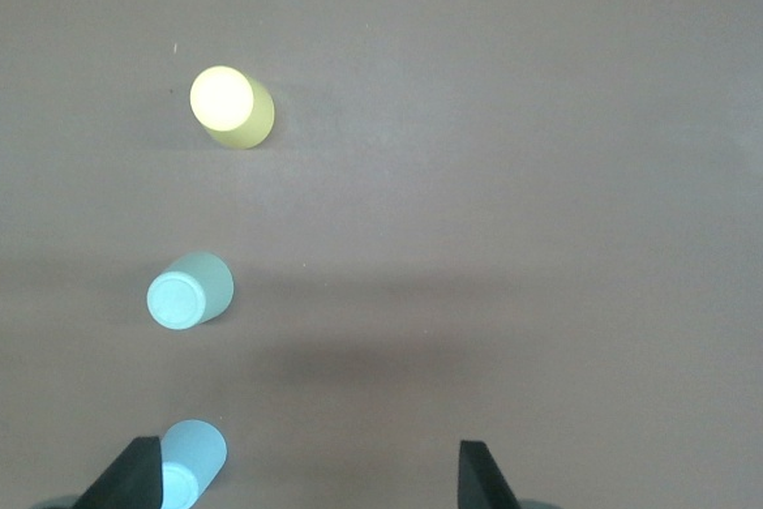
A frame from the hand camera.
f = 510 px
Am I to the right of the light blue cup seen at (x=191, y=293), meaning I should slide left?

Yes

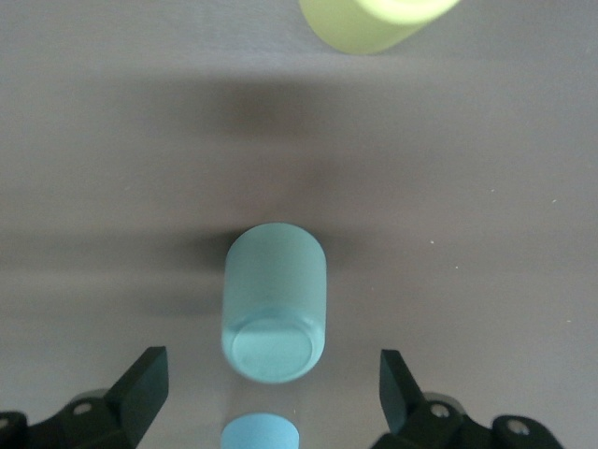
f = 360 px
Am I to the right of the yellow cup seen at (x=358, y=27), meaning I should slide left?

No

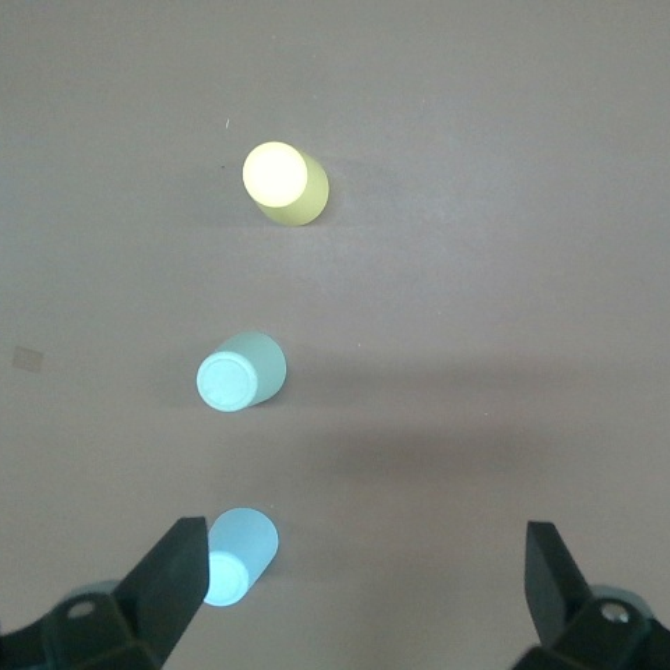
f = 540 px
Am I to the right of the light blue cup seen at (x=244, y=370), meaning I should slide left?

Yes

